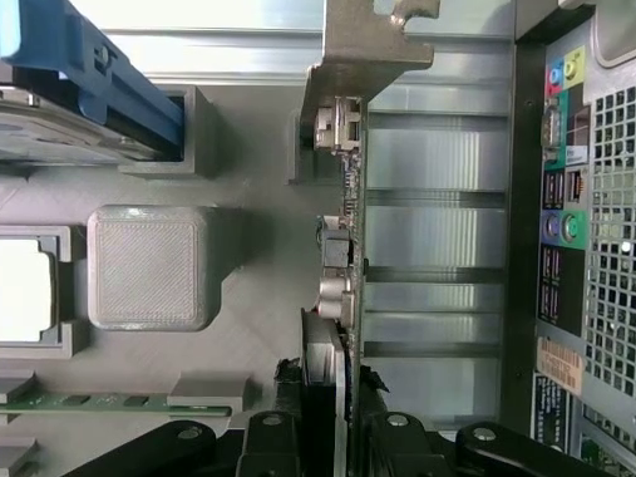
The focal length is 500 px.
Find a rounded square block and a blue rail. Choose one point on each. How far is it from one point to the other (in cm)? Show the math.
Rounded square block: pixel (146, 267), depth ≈ 11.0 cm
Blue rail: pixel (90, 57), depth ≈ 11.5 cm
Gap in the image plane ≈ 5.1 cm
Depth gap = 11.5 − 11.0 = 0.5 cm
Straight-line distance = √(gap in the image plane² + depth gap²) = √(5.1² + 0.5²) = 5.1 cm
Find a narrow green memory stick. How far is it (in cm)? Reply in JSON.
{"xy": [90, 402], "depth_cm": 23.9}
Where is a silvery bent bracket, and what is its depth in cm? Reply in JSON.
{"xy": [369, 44], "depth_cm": 10.0}
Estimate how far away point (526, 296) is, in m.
0.242
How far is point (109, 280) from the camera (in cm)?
11.0
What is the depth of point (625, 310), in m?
0.178
